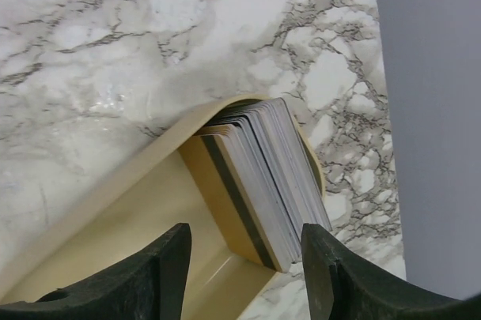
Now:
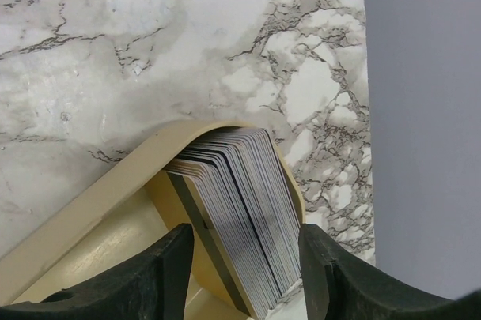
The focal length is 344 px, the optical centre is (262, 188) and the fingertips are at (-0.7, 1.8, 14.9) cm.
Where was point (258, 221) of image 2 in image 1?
[278, 176]
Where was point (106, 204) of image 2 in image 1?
[146, 168]
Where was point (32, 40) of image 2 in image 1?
[96, 37]
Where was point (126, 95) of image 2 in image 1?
[167, 80]
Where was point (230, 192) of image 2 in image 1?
[253, 149]
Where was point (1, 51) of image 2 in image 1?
[73, 46]
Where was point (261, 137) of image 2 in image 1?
[279, 104]
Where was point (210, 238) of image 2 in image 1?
[239, 197]
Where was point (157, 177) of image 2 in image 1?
[189, 141]
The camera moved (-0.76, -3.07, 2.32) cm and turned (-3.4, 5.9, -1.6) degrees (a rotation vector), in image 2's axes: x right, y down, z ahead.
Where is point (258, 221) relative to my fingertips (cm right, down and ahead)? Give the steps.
In image 1: (278, 176)
Lens distortion: small
Without the rotation = (278, 176) rotated by (3.4, -5.9, 1.6) degrees = (243, 155)
Disparity in y = 155 − 221 = -66 px
Pixels from centre = 155 − 188 = -33 px
Depth = (focal length × move down − pixels from centre × move ahead) / disparity = (344 × (-3.07) − (-33) × 2.32) / (-66) = (-1056.08 − (-76.56)) / (-66) = -979.52 / (-66) = 14.8 cm
Right of the camera = (x − centre x) × depth / focal length = (258 − 262) × 14.8 / 344 = -0.2 cm
Down from the camera = (y − centre y) × depth / focal length = (221 − 188) × 14.8 / 344 = 1.4 cm
From the fingertips = (right, down, depth) − fingertips = (-0.2, 1.4, 14.8) − (-0.7, 1.8, 14.9) = (0.5, -0.4, -0.1) cm
If I closed now, would that point be between the fingertips? yes
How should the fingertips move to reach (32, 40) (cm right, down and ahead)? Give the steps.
In image 1: (96, 37)
Lens distortion: small
Without the rotation = (96, 37) rotated by (3.4, -5.9, 1.6) degrees = (49, -3)
Disparity in y = -3 − 40 = -43 px
Pixels from centre = -3 − 188 = -191 px
Depth = (focal length × move down − pixels from centre × move ahead) / disparity = (344 × (-3.07) − (-191) × 2.32) / (-43) = (-1056.08 − (-443.12)) / (-43) = -612.96 / (-43) = 14.3 cm
Right of the camera = (x − centre x) × depth / focal length = (32 − 262) × 14.3 / 344 = -9.6 cm
Down from the camera = (y − centre y) × depth / focal length = (40 − 188) × 14.3 / 344 = -6.2 cm
From the fingertips = (right, down, depth) − fingertips = (-9.6, -6.2, 14.3) − (-0.7, 1.8, 14.9) = (-8.9, -8.0, -0.6) cm
If I closed now, would that point be between the fingertips? no
